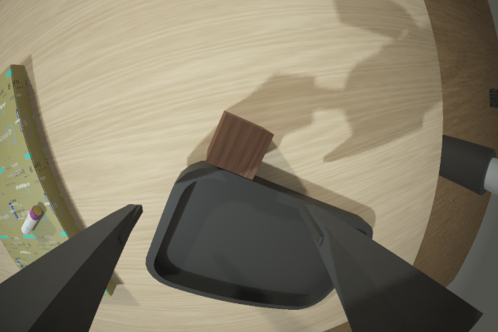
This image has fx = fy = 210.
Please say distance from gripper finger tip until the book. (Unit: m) 0.183 metres.
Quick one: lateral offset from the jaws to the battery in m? Left: 0.163 metres.
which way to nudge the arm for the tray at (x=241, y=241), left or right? Right.
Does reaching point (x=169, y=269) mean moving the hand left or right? Left.
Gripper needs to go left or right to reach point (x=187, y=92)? Left.
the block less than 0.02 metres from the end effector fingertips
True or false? False.
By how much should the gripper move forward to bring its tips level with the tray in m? 0.033 metres.
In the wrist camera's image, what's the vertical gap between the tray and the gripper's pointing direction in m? Down: 0.051 metres.
